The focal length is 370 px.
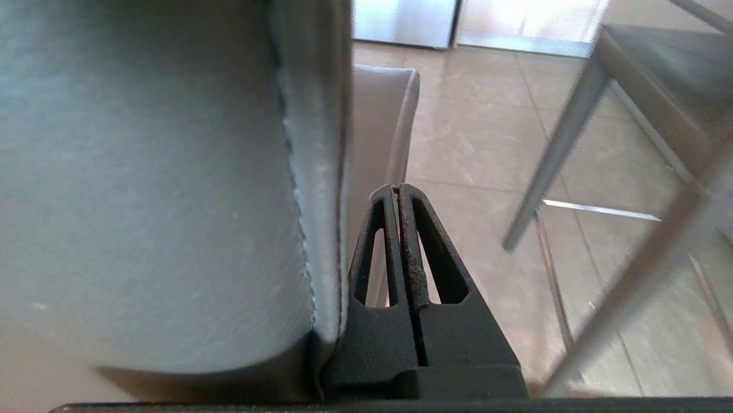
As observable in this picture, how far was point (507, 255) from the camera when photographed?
3.313ft

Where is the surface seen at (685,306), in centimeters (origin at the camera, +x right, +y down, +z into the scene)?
(79.8, 24.7, 92.4)

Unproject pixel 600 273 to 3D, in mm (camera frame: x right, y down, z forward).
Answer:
(619, 174, 982)

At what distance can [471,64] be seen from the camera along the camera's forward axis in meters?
1.897

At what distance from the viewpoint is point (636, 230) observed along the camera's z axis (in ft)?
3.636

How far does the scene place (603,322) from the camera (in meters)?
0.549

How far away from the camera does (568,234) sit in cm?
107.8

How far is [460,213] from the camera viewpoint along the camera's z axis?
1114 mm

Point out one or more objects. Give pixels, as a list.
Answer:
- backrest [144,172]

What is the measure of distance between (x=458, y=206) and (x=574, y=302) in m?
0.406

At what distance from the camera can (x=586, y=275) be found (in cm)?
97.7

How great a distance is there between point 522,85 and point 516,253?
107.3 cm

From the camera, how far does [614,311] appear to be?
1.733ft

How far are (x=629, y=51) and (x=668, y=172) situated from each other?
3.293 feet

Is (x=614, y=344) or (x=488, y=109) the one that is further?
(x=488, y=109)

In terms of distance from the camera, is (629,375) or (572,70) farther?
(572,70)

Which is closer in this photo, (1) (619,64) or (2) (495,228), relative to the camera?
(1) (619,64)

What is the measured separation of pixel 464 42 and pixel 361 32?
0.585 m
